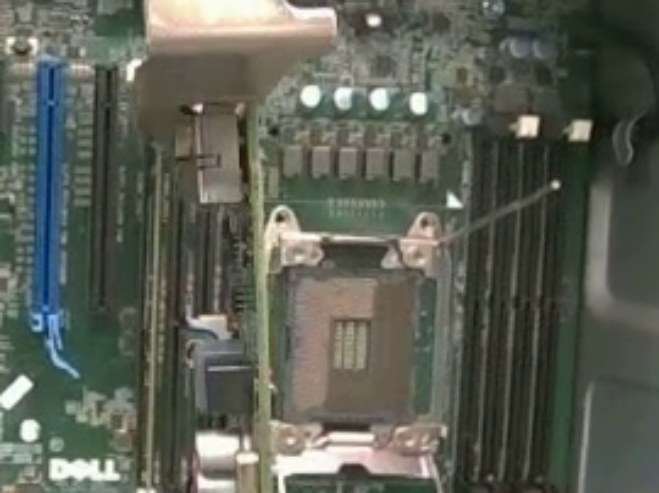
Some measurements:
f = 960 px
CPU socket pixel: x=350, y=342
